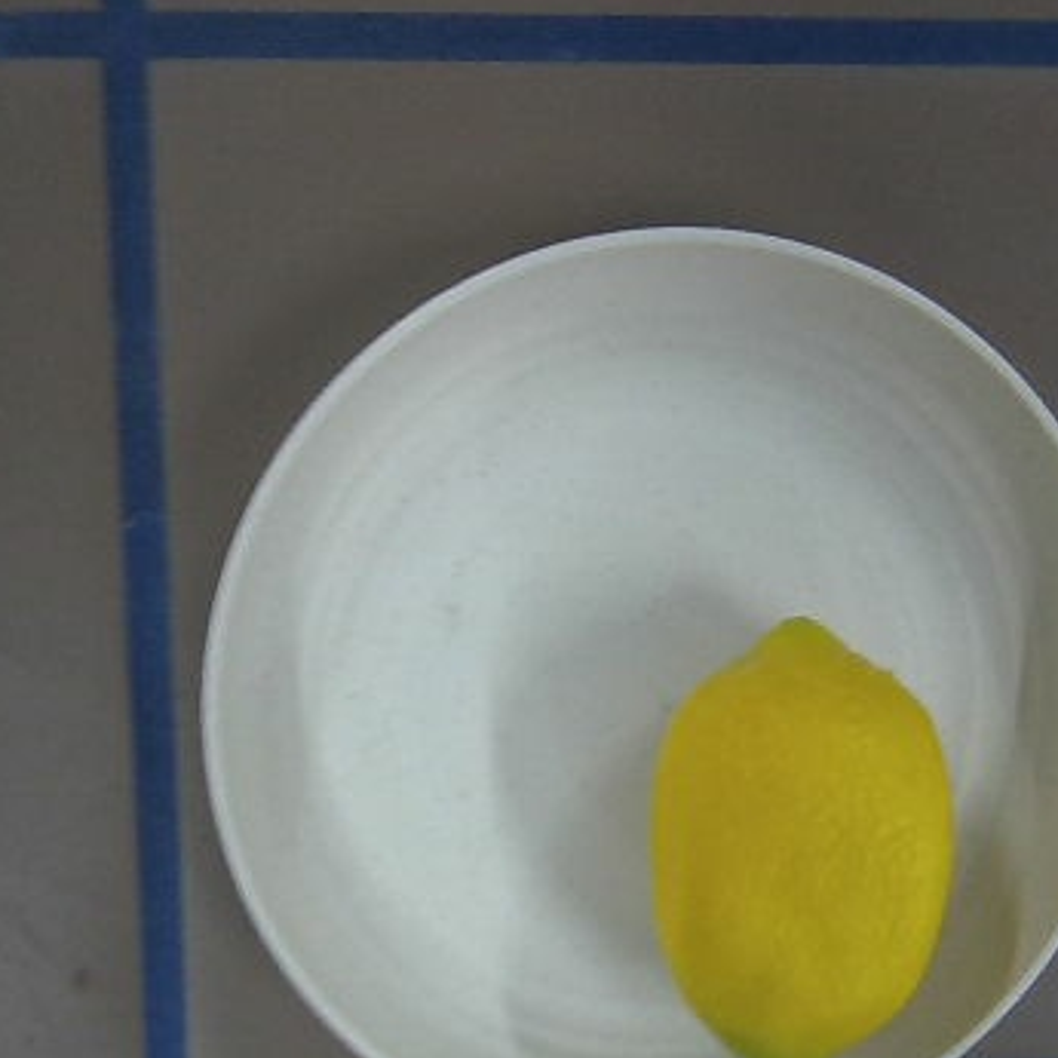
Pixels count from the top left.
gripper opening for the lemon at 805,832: 7 centimetres.
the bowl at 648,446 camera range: 31 centimetres.
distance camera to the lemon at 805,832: 27 centimetres.
